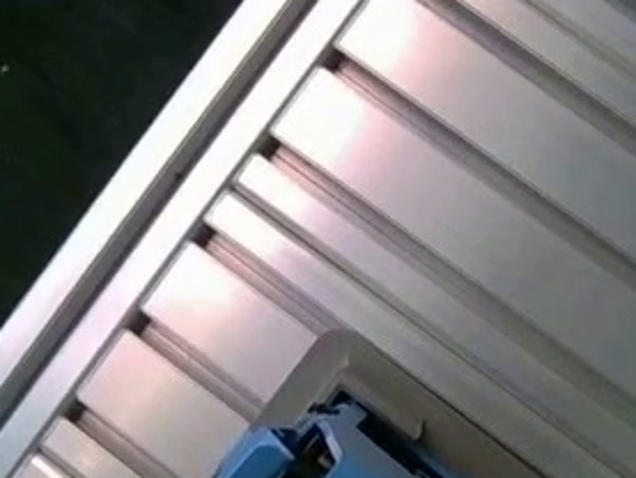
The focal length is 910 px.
Please tell me the depth of point 19,247 as seen from the camera. (in m) Tell me briefly. -> Around 1.2 m.
How far are point 19,247 and point 90,51 from each other, in m? Tell me briefly. -> About 0.3 m.
Please determine whether point 88,118 is closer to the camera than point 276,182. -> Nope
Which of the two, point 35,33 or point 145,380, is further from the camera? Tell me briefly. -> The farther one is point 35,33.
How much is the distance from point 145,380 to point 35,33, in m? Tell me briefly. -> 1.0 m or so.
Looking at this photo, what's the depth of point 187,8, in m? Tell me briefly. -> The depth is 1.2 m.
